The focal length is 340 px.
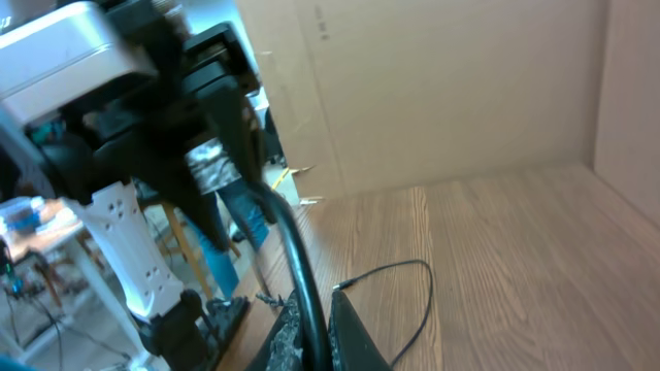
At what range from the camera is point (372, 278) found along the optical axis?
2.101 ft

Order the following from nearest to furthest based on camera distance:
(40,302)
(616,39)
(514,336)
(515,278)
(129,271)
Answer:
1. (129,271)
2. (514,336)
3. (515,278)
4. (616,39)
5. (40,302)

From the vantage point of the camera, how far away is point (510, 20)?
73.8 centimetres

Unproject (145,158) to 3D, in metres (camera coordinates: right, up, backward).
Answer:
(-0.097, 0.014, -0.179)

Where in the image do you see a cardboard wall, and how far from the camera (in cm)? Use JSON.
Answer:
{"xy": [465, 93], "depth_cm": 82.0}

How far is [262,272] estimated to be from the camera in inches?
29.40

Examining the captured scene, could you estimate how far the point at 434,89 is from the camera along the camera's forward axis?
2.718ft

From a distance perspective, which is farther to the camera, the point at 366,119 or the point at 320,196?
the point at 320,196

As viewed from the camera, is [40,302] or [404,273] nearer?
[404,273]

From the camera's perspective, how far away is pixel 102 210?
1.240 ft

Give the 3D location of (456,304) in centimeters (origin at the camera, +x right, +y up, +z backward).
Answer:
(20.8, -19.5, -53.6)

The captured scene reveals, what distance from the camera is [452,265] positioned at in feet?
2.027

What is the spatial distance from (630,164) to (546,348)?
0.412 meters

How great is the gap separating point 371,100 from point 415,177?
0.248 m

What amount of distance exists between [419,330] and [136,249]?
1.365ft

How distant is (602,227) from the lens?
0.603 metres

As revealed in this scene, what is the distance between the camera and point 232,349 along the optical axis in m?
0.571

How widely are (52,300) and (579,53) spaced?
315.7cm
